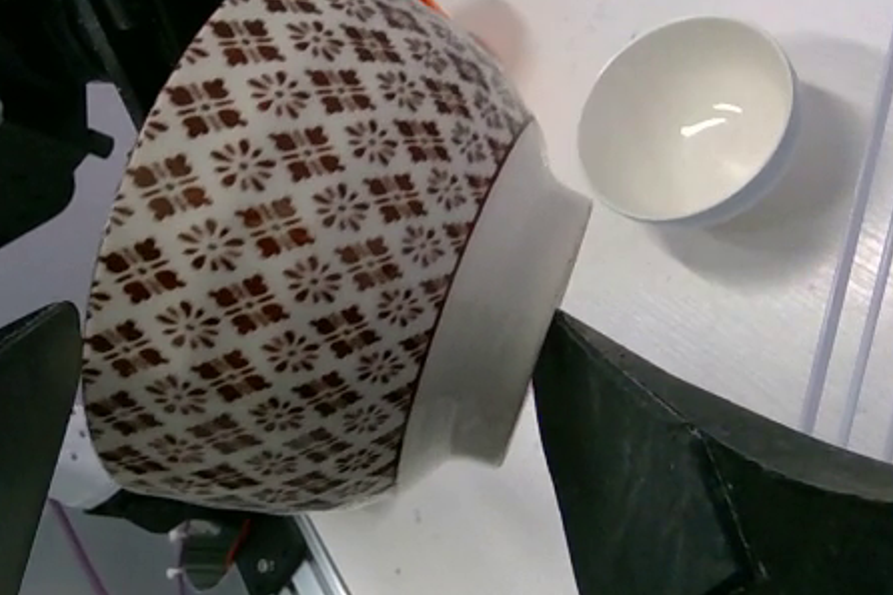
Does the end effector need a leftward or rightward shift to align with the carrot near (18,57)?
not in frame
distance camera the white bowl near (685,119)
0.458 m
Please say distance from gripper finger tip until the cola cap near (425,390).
not visible
